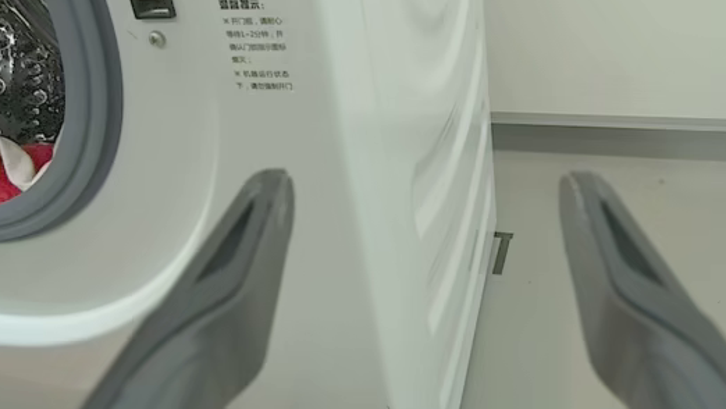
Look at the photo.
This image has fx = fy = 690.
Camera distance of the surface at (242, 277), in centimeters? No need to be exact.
9 centimeters.

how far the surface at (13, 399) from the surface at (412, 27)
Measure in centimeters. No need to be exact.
41 centimeters.

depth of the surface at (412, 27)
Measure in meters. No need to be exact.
0.43 meters.

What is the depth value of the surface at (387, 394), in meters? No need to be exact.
0.42 meters.

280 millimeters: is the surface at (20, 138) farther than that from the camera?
Yes.

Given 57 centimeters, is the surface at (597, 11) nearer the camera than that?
No.

